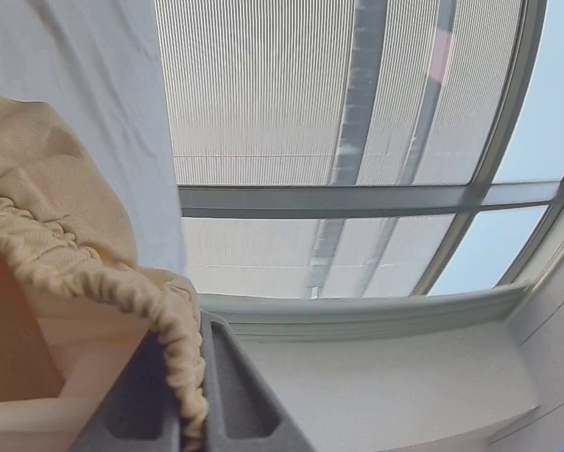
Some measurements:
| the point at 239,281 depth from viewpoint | 1940 millimetres |
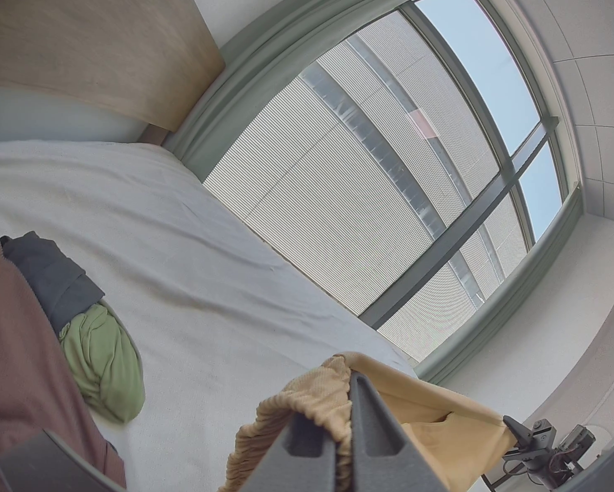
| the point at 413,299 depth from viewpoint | 1358 millimetres |
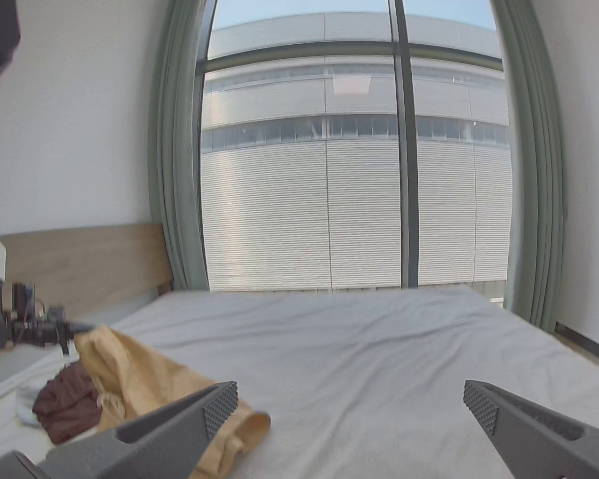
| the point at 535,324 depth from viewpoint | 1080 millimetres |
